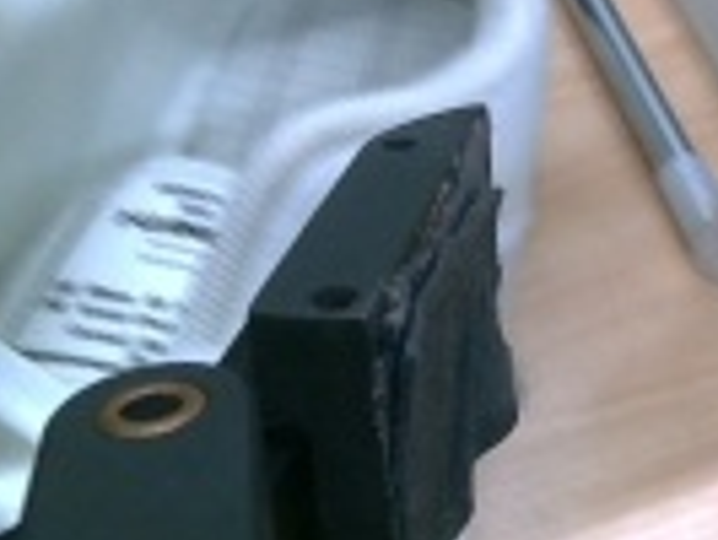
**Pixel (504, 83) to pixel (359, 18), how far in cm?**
Just about 7 cm.

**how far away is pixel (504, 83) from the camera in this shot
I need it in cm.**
I'd say 19 cm.

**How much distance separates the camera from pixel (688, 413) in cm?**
It's about 23 cm away.

